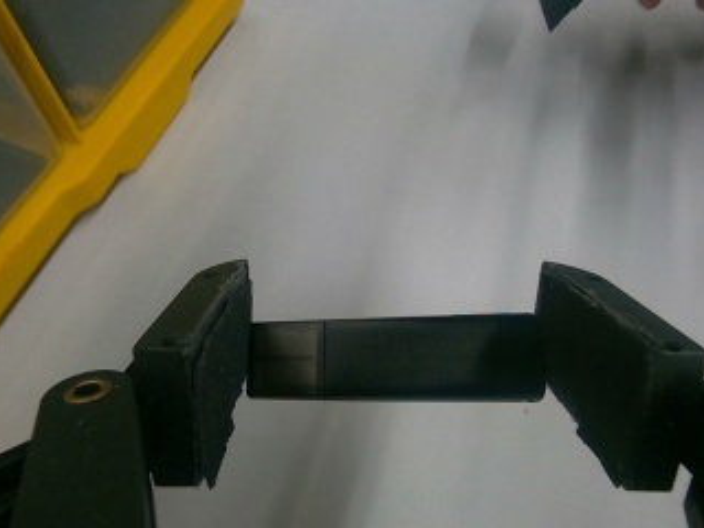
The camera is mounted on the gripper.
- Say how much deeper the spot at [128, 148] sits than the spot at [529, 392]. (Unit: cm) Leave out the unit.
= 11.2
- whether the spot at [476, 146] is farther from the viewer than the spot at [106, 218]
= yes
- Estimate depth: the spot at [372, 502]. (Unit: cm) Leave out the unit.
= 15.3
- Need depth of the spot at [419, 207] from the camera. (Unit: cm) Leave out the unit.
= 21.3
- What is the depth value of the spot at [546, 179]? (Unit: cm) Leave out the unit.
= 22.8
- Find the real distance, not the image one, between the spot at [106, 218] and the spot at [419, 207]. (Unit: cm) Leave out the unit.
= 13.3
